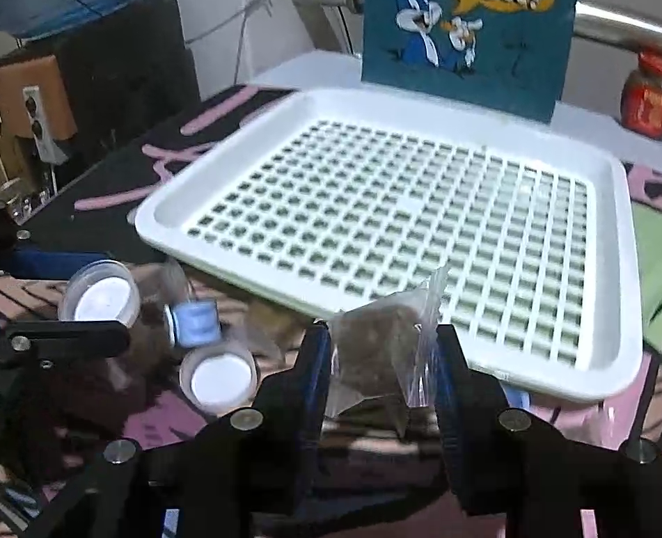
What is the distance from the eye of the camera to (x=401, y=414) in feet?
0.656

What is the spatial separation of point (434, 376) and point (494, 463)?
3.9 cm

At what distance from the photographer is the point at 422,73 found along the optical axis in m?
0.490

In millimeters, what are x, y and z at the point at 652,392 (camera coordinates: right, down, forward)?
(179, 76, 186)

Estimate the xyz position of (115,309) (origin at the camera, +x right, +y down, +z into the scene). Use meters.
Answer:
(-0.098, 0.020, 0.177)

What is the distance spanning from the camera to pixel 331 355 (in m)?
0.114

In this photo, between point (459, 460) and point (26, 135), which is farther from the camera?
point (26, 135)

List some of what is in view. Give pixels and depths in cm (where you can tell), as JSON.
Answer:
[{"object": "clear packet", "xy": [376, 360]}, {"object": "white tray", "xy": [627, 318], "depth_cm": 18.6}]

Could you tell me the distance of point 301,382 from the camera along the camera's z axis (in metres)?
0.095

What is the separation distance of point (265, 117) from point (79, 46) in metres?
0.277

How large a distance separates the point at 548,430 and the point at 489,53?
1.588ft

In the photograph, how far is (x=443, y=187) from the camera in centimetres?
32.2

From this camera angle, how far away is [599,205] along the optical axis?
0.952ft

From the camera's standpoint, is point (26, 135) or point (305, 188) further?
point (26, 135)

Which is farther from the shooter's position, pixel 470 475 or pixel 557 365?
pixel 557 365

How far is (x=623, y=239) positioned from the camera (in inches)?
9.06

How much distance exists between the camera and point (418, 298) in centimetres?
12.5

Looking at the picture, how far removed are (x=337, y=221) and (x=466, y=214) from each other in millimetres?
92
